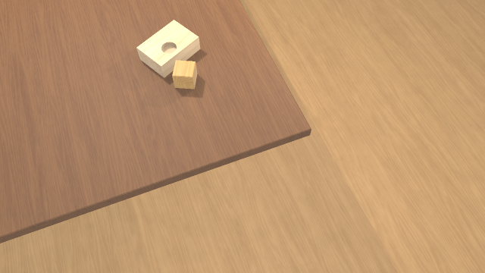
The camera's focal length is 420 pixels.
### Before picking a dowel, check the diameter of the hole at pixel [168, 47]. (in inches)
About 1.5 in.

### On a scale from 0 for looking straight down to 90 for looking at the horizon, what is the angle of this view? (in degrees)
About 31°.

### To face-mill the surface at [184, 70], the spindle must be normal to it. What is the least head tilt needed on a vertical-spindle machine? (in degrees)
About 0°.

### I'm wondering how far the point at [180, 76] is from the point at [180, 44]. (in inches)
About 4.1 in.

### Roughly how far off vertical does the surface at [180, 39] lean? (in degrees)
About 90°.

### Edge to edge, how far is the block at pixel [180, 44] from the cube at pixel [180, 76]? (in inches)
About 0.5 in.

